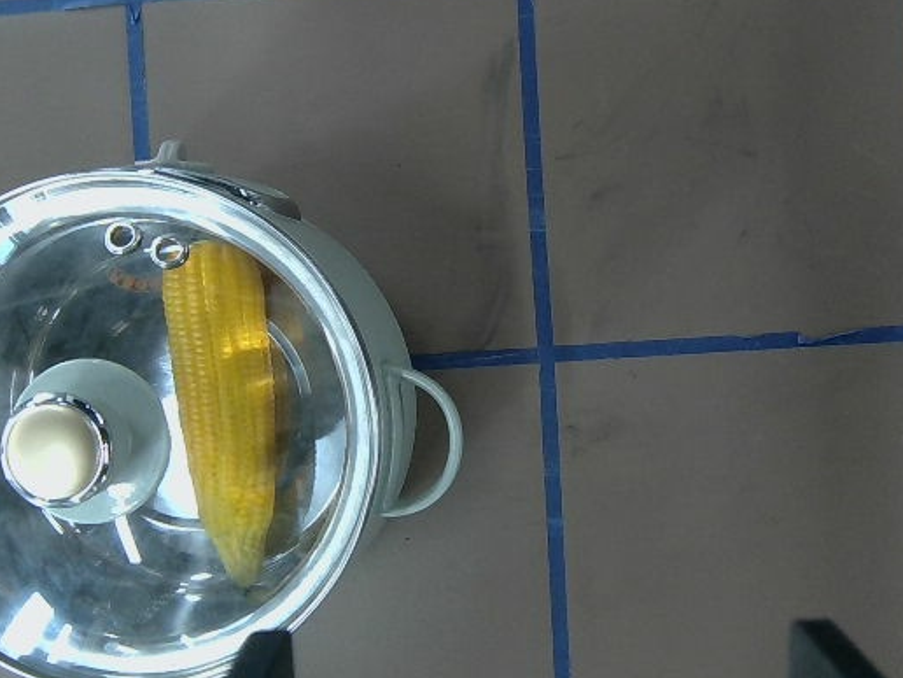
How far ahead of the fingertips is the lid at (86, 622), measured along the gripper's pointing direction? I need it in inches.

9.0

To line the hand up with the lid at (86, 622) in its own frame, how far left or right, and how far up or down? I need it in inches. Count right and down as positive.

(-8.0, 4.0)

